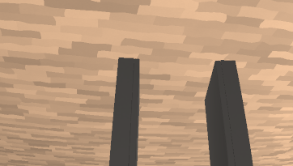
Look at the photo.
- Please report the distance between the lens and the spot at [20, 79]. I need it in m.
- about 0.258 m
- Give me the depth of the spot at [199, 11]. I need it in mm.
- about 196 mm
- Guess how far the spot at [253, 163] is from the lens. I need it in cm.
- about 49.8 cm
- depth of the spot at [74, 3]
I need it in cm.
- about 18.6 cm
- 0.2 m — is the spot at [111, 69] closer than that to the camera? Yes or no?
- no
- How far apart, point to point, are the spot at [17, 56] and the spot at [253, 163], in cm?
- about 39.8 cm
